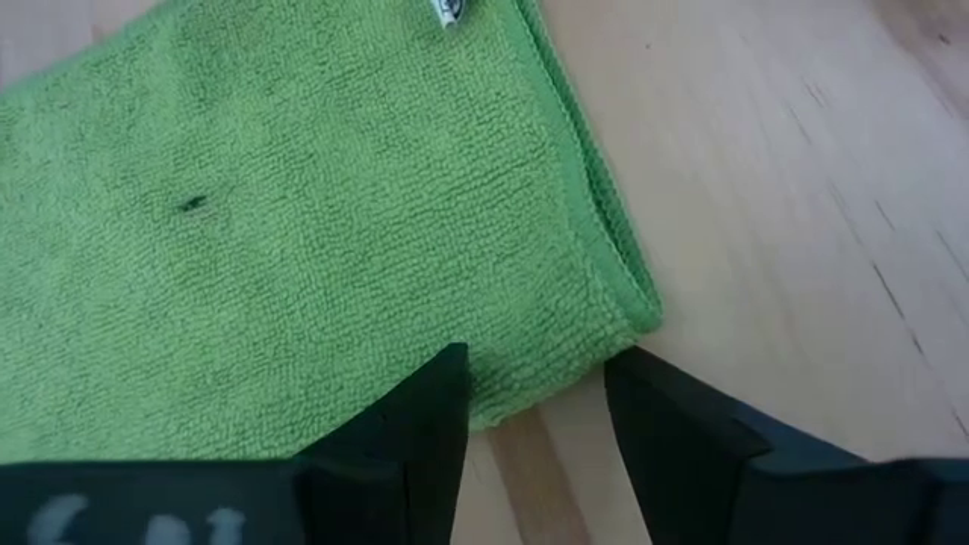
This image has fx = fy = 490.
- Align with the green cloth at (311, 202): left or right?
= left
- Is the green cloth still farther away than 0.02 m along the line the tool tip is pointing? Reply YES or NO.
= YES
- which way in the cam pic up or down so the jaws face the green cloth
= up
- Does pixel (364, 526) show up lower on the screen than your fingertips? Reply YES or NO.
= YES
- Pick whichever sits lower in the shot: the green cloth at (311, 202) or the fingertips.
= the fingertips
